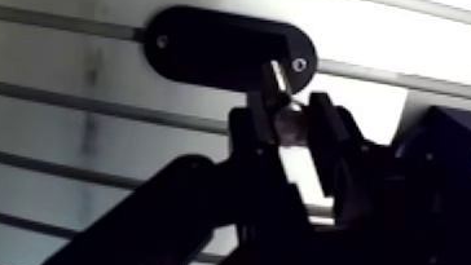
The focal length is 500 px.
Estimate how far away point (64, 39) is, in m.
0.301
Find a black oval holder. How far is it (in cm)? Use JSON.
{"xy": [211, 47], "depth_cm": 28.9}
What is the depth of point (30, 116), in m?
0.312
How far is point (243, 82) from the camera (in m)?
0.292
